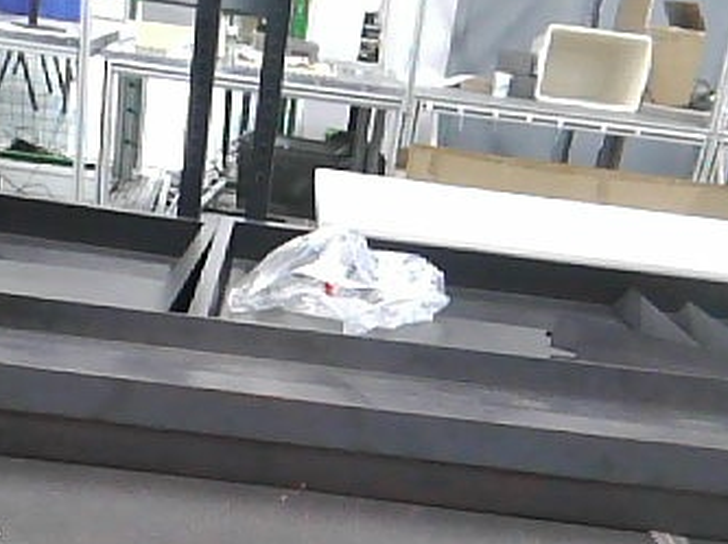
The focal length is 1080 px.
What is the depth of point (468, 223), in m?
2.015
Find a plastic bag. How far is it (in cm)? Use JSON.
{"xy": [326, 272], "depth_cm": 150.4}
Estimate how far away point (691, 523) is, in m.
0.824
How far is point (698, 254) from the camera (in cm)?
200.9
